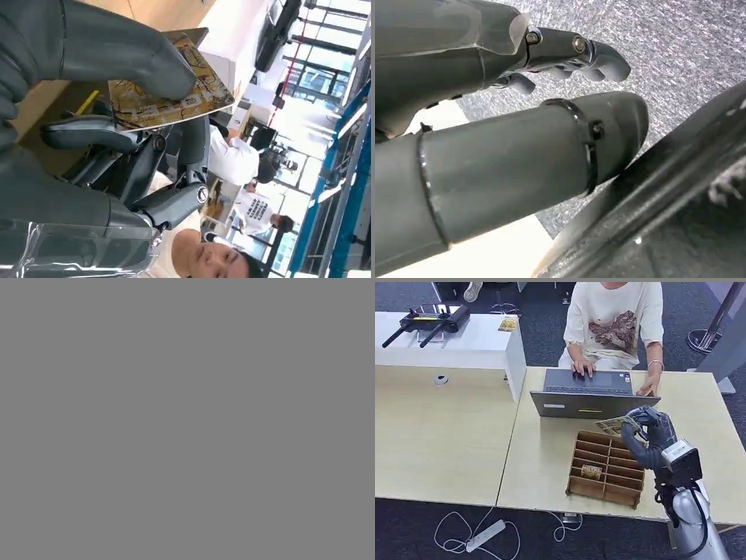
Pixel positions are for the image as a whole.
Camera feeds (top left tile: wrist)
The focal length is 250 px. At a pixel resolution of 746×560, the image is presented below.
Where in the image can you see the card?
[195,103]

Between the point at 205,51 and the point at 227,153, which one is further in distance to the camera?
the point at 227,153

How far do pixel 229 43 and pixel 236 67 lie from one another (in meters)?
0.07

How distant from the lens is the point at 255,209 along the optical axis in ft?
10.00

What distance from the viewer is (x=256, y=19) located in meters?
0.62

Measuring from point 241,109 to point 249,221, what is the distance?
4.467 feet

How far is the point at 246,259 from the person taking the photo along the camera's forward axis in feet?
2.40

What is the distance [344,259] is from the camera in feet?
11.43

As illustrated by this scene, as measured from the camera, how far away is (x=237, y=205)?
10.009 feet

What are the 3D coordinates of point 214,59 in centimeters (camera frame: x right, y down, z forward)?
(6.7, -18.1, 57.0)

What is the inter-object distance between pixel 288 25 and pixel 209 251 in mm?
671

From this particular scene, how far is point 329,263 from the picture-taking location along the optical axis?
351.8 cm

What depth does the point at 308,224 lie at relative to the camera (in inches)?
186.73

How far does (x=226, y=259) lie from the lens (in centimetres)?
71.9

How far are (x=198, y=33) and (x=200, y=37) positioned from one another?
0.01 meters

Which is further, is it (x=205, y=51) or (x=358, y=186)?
(x=358, y=186)

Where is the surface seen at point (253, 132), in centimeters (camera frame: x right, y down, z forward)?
(84.4, -8.3, 312.7)
